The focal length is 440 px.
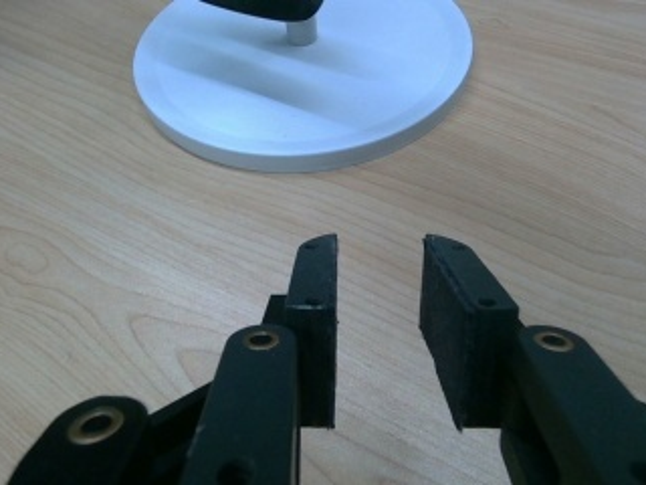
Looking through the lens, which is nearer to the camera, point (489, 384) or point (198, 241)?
point (489, 384)

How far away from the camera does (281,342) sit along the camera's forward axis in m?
0.071

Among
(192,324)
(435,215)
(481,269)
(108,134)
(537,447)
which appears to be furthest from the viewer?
(108,134)

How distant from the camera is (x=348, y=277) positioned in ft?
0.621

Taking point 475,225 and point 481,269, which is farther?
point 475,225

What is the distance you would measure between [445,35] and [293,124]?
4.54 inches

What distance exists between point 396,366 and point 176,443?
113 millimetres

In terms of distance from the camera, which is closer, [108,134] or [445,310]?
[445,310]

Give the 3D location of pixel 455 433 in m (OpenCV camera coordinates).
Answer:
(0.046, 0.067, 0.151)

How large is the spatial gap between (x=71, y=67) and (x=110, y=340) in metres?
0.204

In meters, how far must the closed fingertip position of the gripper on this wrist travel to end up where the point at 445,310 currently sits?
0.029

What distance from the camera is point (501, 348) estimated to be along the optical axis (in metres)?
0.073

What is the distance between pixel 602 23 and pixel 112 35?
0.333 metres

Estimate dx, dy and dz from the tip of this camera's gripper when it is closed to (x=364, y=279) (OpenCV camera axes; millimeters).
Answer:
(4, 10, 76)

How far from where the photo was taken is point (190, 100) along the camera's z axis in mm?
249

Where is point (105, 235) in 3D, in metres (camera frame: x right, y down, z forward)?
(-0.102, -0.003, 0.212)

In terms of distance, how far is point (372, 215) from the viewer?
0.207m

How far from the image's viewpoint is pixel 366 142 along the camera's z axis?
8.64 inches

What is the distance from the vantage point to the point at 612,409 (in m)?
0.054

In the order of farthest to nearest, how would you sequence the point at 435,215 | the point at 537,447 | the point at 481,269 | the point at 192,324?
the point at 435,215 → the point at 192,324 → the point at 481,269 → the point at 537,447

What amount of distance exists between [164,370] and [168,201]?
87 mm

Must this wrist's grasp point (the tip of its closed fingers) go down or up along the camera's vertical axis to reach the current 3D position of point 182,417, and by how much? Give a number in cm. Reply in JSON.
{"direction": "down", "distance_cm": 2.0}

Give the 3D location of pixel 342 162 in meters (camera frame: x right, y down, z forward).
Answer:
(0.010, -0.040, 0.223)

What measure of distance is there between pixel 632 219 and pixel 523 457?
177 mm

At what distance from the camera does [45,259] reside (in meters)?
0.206

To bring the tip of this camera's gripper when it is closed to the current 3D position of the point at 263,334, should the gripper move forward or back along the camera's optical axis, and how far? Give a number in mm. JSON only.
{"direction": "back", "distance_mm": 39}

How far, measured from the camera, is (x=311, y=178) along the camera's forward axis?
8.76 inches
